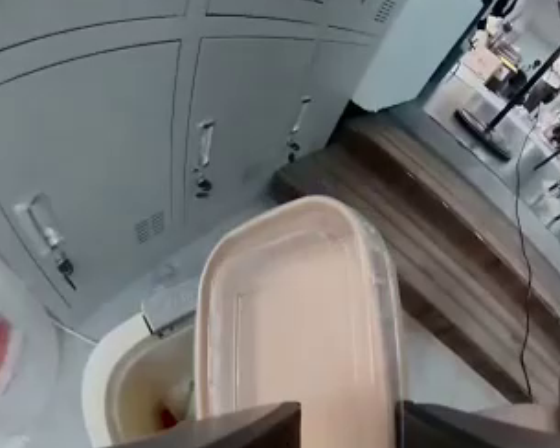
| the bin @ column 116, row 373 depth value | 180 mm |
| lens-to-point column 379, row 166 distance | 967 mm |
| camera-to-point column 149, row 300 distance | 209 mm |
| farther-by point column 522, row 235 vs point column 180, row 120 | 464 mm |
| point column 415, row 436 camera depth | 64 mm |
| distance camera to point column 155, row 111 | 394 mm |
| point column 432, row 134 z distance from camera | 1088 mm |
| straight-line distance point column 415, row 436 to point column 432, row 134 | 1281 mm |
